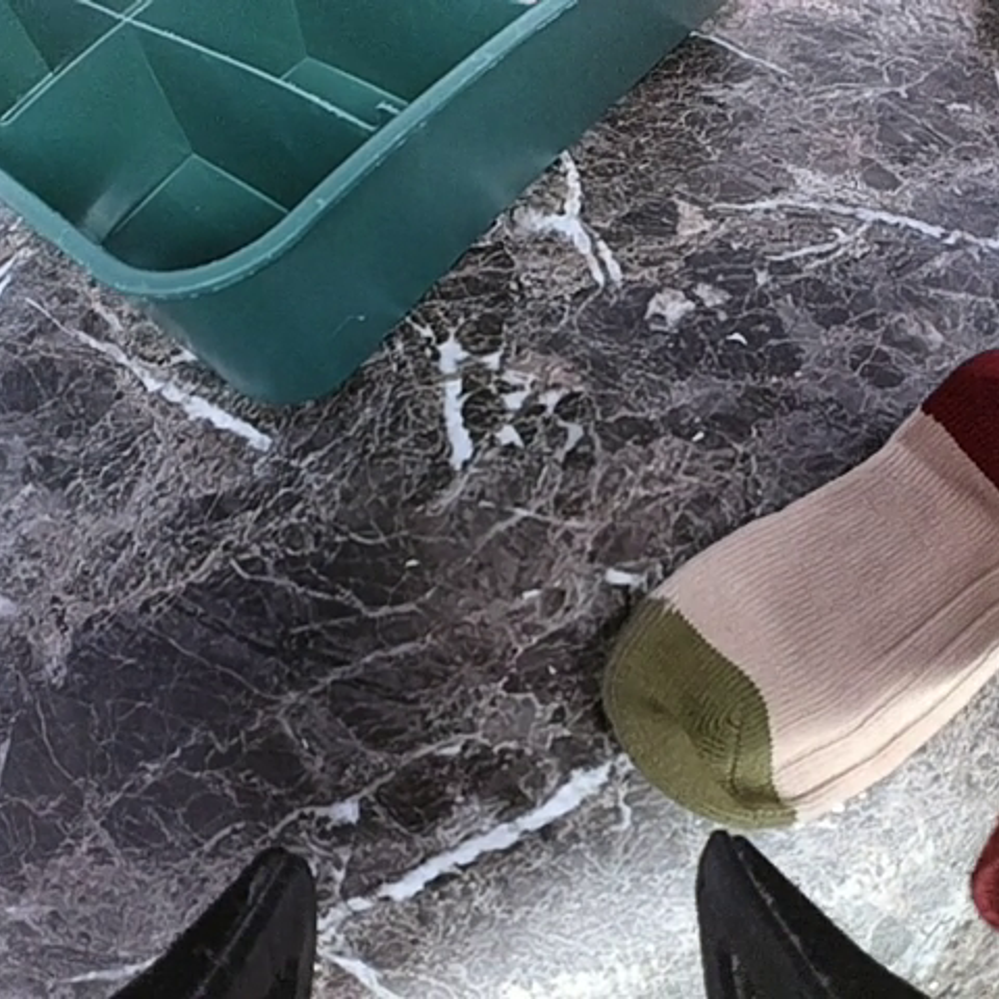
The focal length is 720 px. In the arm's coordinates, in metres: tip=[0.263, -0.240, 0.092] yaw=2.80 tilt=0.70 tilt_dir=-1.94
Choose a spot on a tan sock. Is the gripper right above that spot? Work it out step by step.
Tan sock: at (806, 654)
Spot straight below the gripper: (495, 799)
Gap right in the picture ≈ 0.084 m
Gap up in the picture ≈ 0.033 m
Picture right, in the arm's axes = (cos(yaw), sin(yaw)) = (cos(2.80), sin(2.80)) = (-0.942, 0.335)
Picture up, in the arm's axes = (-sin(yaw), cos(yaw)) = (-0.335, -0.942)
Move = gap right · picture right + gap up · picture up = 0.084 · (-0.942, 0.335) + 0.033 · (-0.335, -0.942) = (-0.090, -0.003) m
New position = tip + move = (0.263, -0.240) + (-0.090, -0.003) = (0.173, -0.243) m
Distance to move = √((-0.090)² + (-0.003)²) = 0.090 m
Lined up (within 0.02 m)? 0.090 ≥ 0.02, so no
